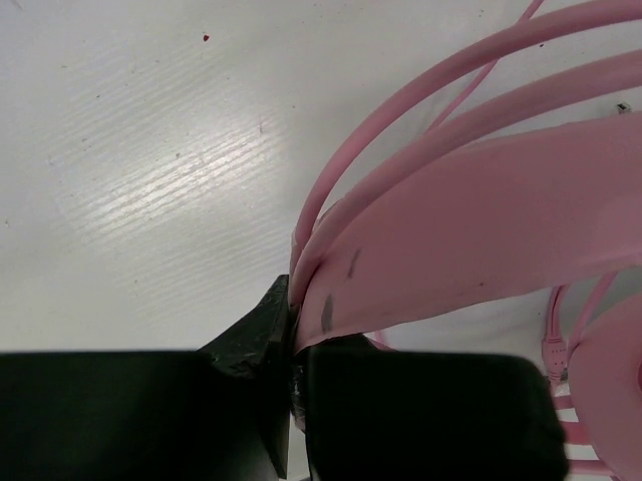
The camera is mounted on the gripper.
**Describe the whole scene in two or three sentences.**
Black gripper fingers are closed on a pink object that looks like a headset, with a wide curved band and two thinner curved tubes. It is above a pale, slightly glossy surface with faint lines and a few small specks. More pink parts, including a cable, are visible on the right side.

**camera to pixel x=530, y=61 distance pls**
24.4 centimeters

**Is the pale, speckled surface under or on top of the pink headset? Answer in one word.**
Under

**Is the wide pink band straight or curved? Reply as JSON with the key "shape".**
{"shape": "curved"}

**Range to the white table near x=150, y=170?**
24.8 centimeters

